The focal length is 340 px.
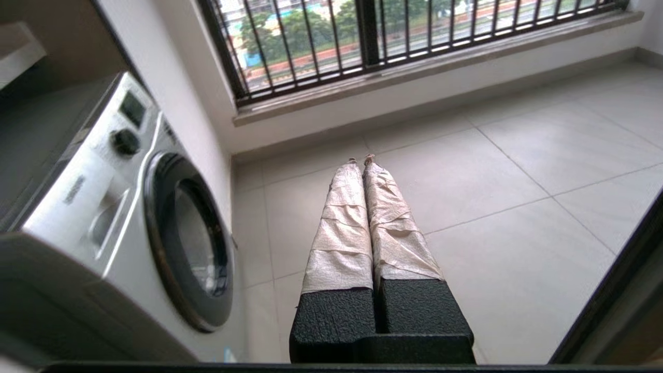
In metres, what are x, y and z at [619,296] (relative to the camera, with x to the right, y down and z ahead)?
(0.272, 0.101, 0.315)

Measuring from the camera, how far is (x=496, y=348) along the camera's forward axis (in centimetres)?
106.9

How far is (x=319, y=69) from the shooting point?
1871mm

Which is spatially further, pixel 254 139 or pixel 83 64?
pixel 254 139

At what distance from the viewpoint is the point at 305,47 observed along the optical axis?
5.834 feet

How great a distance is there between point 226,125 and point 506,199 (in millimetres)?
1433

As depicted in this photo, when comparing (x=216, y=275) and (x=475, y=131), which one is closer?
(x=216, y=275)

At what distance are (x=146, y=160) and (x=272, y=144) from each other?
115.9 cm

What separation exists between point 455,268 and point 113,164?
3.855 ft

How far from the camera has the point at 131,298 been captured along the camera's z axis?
1.960 feet

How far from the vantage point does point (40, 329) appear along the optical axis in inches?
22.63

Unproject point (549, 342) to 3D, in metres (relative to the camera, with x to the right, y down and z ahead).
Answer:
(0.687, 0.486, 1.052)

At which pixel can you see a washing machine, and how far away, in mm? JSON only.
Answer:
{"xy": [129, 207], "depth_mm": 678}

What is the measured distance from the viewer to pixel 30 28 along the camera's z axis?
83.9 cm

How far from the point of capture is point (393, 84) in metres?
1.87

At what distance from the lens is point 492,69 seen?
1905 mm

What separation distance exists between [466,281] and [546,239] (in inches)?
14.71
